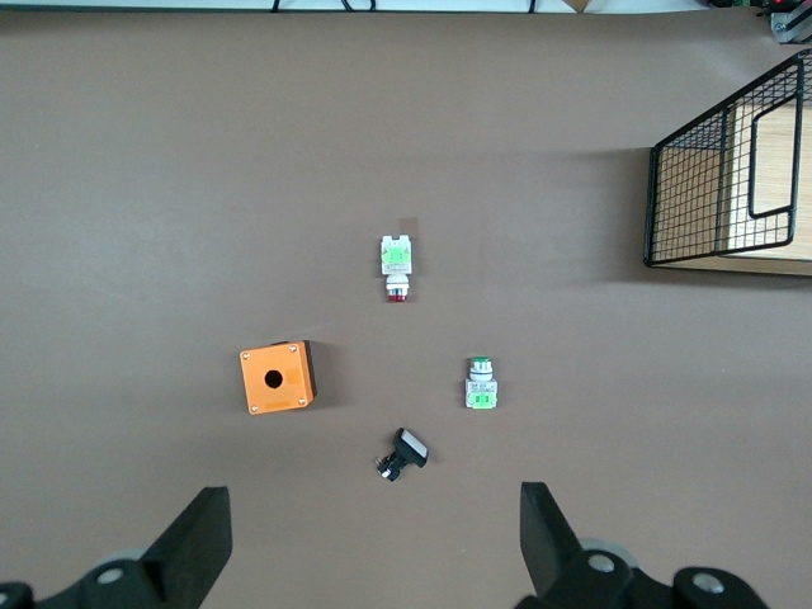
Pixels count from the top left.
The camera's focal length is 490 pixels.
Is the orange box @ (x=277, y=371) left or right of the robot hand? Left.
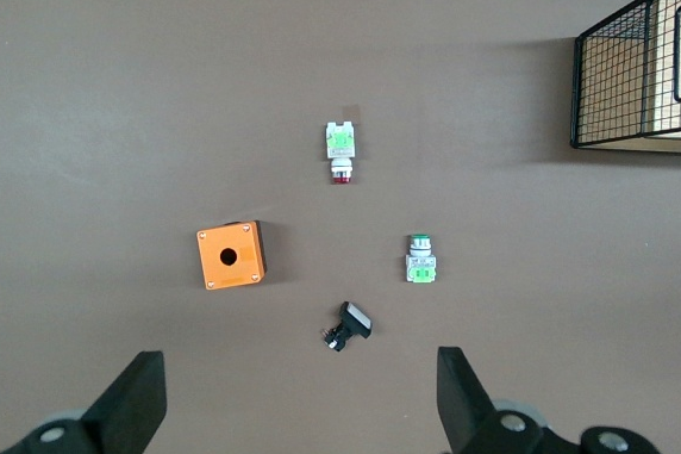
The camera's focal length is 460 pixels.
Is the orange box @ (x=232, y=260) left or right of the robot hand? Left.
